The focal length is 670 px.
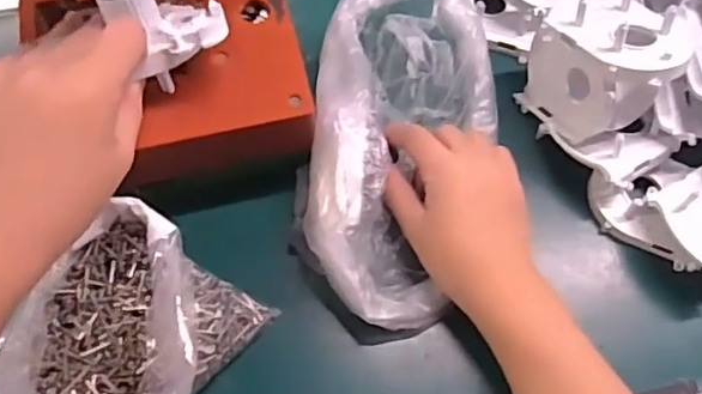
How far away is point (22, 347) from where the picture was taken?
0.338 meters

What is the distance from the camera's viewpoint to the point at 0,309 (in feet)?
0.954

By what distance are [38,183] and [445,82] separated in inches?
9.75

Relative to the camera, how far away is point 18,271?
29.0cm

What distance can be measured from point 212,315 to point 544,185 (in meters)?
0.233

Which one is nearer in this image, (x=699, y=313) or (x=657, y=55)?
(x=657, y=55)

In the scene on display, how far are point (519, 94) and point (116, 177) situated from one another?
0.886 feet

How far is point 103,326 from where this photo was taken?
359 mm

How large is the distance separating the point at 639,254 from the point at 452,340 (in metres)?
0.136

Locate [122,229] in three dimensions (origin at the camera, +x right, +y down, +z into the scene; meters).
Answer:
(-0.123, 0.016, 0.375)

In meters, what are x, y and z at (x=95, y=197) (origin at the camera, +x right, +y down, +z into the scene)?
(-0.114, -0.001, 0.310)

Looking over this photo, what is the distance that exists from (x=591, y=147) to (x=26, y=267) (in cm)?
31.6

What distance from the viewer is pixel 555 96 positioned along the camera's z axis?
0.427 metres

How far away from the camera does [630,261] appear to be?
422mm

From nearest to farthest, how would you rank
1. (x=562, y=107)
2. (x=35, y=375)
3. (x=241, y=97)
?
(x=35, y=375), (x=241, y=97), (x=562, y=107)

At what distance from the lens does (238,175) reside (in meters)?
0.431

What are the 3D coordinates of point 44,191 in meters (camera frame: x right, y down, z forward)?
(-0.127, -0.003, 0.288)

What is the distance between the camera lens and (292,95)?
374 millimetres

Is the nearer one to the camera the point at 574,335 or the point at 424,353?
the point at 574,335

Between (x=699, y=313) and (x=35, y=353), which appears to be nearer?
(x=35, y=353)

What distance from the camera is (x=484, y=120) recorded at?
0.431m

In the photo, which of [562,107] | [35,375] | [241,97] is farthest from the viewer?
[562,107]

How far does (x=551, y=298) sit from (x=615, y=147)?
0.357 ft
